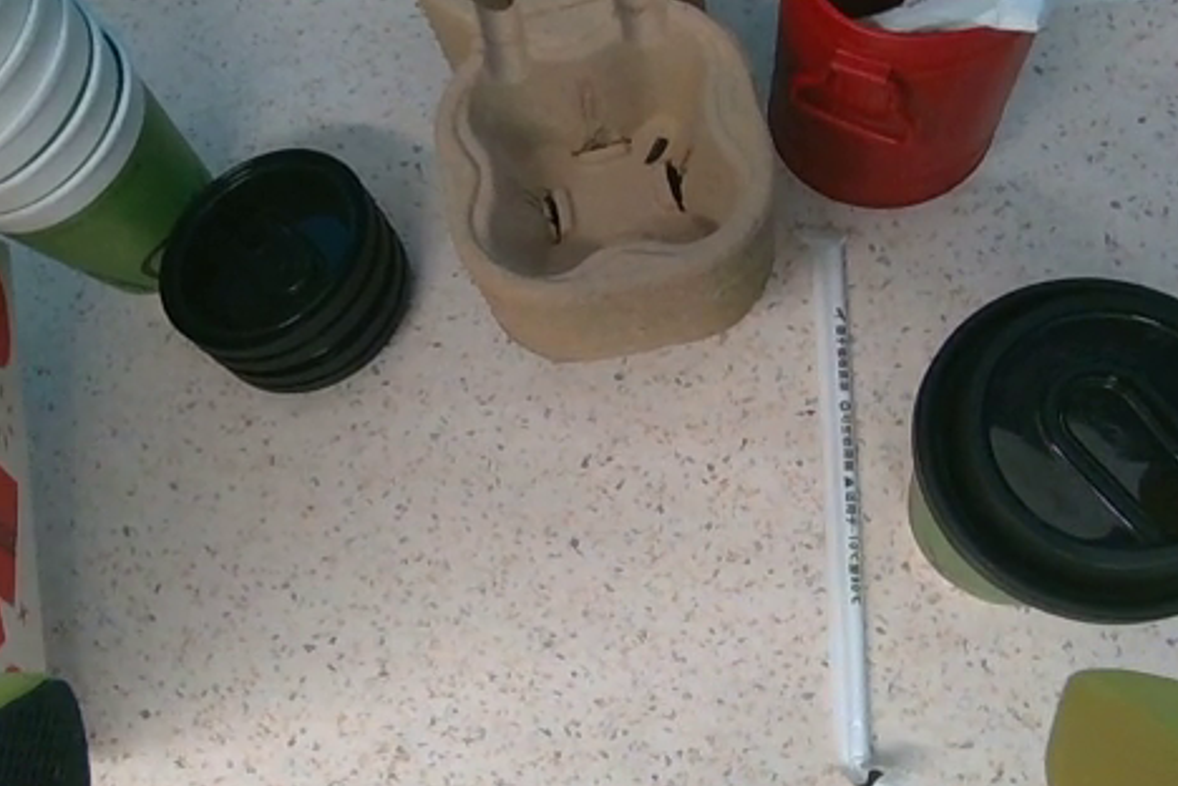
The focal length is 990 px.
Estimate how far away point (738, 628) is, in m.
0.35
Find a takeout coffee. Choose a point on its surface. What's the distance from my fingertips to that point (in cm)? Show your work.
Where the fingertips would meet: pixel (559, 721), depth ≈ 9.3 cm
Takeout coffee: pixel (1098, 449), depth ≈ 24.0 cm
Ahead = object depth - fingertip depth = 24.0 - 9.3 = 14.7 cm
Right of the fingertips ≈ 13.4 cm
Down from the fingertips ≈ -1.1 cm
Distance = sqrt(ahead^2 + right^2 + down^2) = sqrt(14.7^2 + 13.4^2 + (-1.1)^2) = 19.9 cm
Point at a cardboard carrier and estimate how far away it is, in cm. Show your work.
Pixel: (592, 119)
Edge pixels: (443, 94), (733, 40)
Span in the image = sqrt((733 - 443)^2 + (94 - 40)^2) = 295 px
Actual span ≈ 9.7 cm
Distance = focal length * actual span / span in the image = 990 * 9.7 / 295 = 32.6 cm
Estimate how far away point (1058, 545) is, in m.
0.23
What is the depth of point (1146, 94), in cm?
39.3
